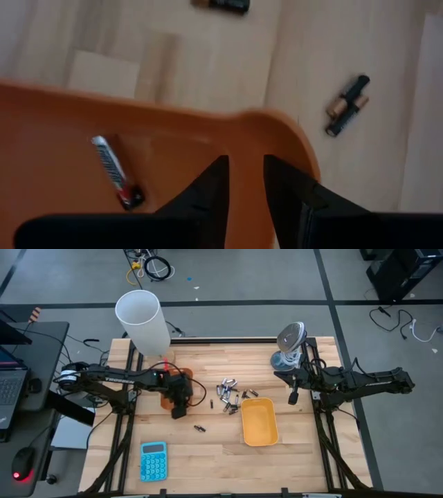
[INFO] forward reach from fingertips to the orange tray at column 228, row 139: 44 millimeters
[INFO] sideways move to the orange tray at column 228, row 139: left by 6 millimeters
